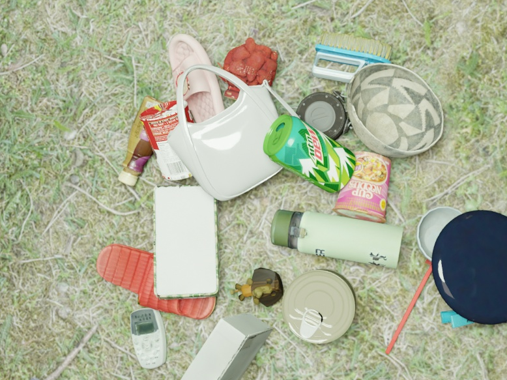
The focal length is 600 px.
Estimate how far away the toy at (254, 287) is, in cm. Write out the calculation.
Edge pixels: (231, 291), (283, 291)
True size across the view ≈ 9.5 cm
Size in the image = 283 - 231 = 52 px
Depth = focal length * true size / size in the image = 600 * 9.5 / 52 = 109.6 cm
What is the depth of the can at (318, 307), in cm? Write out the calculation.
Edge pixels: (318, 269), (318, 344)
True size across the view ≈ 13.3 cm
Size in the image = 344 - 269 = 75 px
Depth = focal length * true size / size in the image = 600 * 13.3 / 75 = 106.4 cm
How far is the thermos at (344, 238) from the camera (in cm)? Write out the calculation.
Edge pixels: (271, 226), (400, 248)
True size across the view ≈ 23.3 cm
Size in the image = sqrt((400 - 271)^2 + (248 - 226)^2) = 131 px
Depth = focal length * true size / size in the image = 600 * 23.3 / 131 = 106.7 cm
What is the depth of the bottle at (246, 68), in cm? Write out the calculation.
Edge pixels: (225, 95), (277, 53)
True size across the view ≈ 12.1 cm
Size in the image = sqrt((277 - 225)^2 + (95 - 53)^2) = 67 px
Depth = focal length * true size / size in the image = 600 * 12.1 / 67 = 108.4 cm
